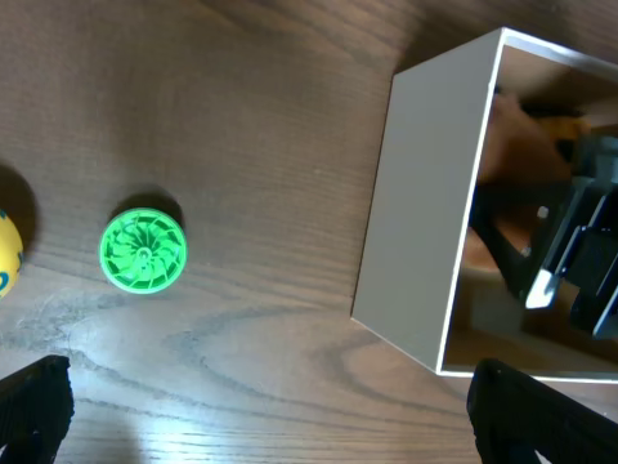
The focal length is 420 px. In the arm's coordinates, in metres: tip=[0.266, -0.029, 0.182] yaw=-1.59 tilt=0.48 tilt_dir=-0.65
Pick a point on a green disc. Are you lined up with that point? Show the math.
Green disc: at (142, 246)
Where the gripper would land: (182, 266)
Gap right in the picture: about -0.023 m
Gap up in the picture: about 0.013 m
Picture right, in the arm's axes = (cos(yaw), sin(yaw)) = (cos(-1.59), sin(-1.59)) = (-0.019, -1.000)
Picture up, in the arm's axes = (-sin(yaw), cos(yaw)) = (1.000, -0.019)
Move = gap right * picture right + gap up * picture up = -0.023 * (-0.019, -1.000) + 0.013 * (1.000, -0.019) = (0.013, 0.023) m
Target = tip + move = (0.266, -0.029) + (0.013, 0.023) = (0.279, -0.006) m
Distance to move = sqrt(0.013^2 + 0.023^2) = 0.026 m
Lined up (within 0.02 m)? 0.026 >= 0.02, so no
